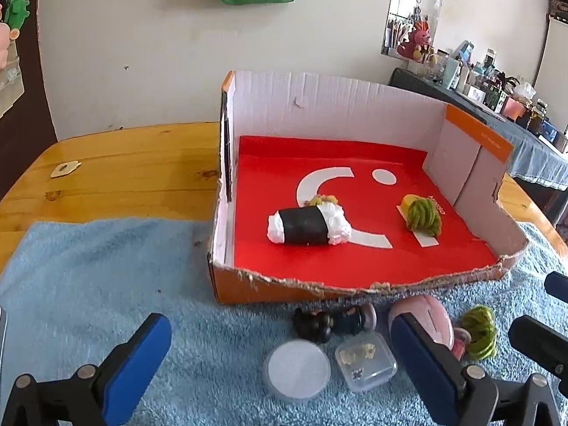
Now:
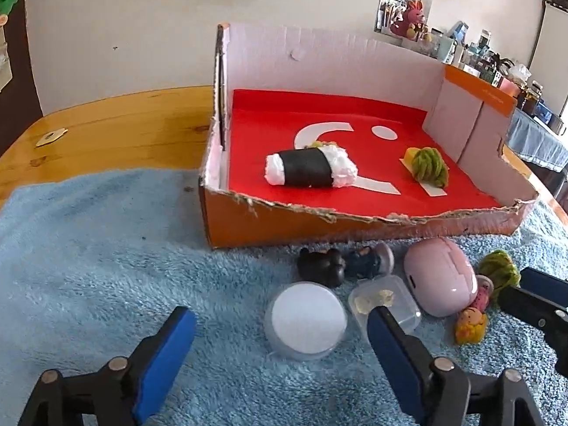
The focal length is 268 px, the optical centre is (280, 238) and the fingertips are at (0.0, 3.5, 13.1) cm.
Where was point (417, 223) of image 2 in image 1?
[398, 290]
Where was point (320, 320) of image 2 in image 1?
[308, 371]
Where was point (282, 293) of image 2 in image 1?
[277, 349]
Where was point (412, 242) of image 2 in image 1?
[398, 298]
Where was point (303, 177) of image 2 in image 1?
[302, 236]
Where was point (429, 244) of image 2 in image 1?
[412, 301]
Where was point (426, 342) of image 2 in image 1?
[397, 391]
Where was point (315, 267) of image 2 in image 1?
[307, 327]
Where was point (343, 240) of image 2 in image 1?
[334, 298]
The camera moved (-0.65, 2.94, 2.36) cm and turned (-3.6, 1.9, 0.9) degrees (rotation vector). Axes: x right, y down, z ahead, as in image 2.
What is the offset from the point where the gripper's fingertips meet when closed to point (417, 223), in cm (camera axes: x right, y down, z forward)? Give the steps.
Same point in image 1: (398, 290)
Lens distortion: too large to triangulate
Estimated depth ≈ 13.1 cm
Right of the camera ≈ 7.4 cm
Down from the camera ≈ -0.8 cm
Offset = (right, down, depth) − fingertips = (7.4, -0.8, 13.1) − (0.0, 3.5, 13.1) = (7.4, -4.3, 0.0) cm
Is that point where the fingertips would close? no
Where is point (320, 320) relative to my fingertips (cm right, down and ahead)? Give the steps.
Same point in image 1: (308, 371)
Lens distortion: too large to triangulate
Estimated depth ≈ 12.3 cm
Right of the camera ≈ 1.9 cm
Down from the camera ≈ 3.9 cm
Offset = (right, down, depth) − fingertips = (1.9, 3.9, 12.3) − (0.0, 3.5, 13.1) = (1.9, 0.4, -0.8) cm
Is that point where the fingertips would close? yes
